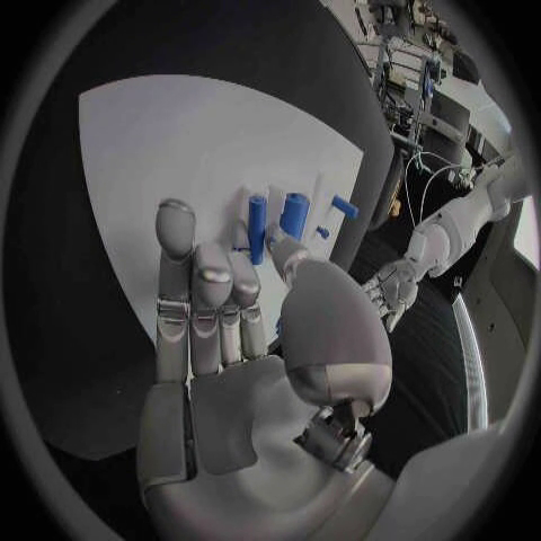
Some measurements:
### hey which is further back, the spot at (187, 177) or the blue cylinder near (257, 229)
the blue cylinder near (257, 229)

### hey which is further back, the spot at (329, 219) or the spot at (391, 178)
the spot at (391, 178)

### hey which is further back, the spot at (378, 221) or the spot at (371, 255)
the spot at (371, 255)

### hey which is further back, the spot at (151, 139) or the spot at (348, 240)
the spot at (348, 240)

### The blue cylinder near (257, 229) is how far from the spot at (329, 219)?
18.6 cm

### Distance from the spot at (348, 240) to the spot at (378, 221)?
100.8 cm

